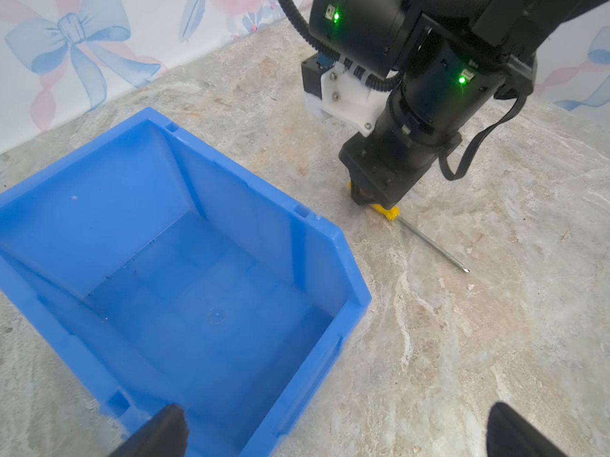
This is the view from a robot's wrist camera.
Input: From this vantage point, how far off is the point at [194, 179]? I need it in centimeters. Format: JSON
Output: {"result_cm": 30.2}
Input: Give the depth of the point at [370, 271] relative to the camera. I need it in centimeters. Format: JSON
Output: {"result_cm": 32.0}
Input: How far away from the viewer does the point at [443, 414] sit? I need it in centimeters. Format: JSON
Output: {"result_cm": 24.6}
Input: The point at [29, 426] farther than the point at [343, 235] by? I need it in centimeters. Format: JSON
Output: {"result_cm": 4.8}
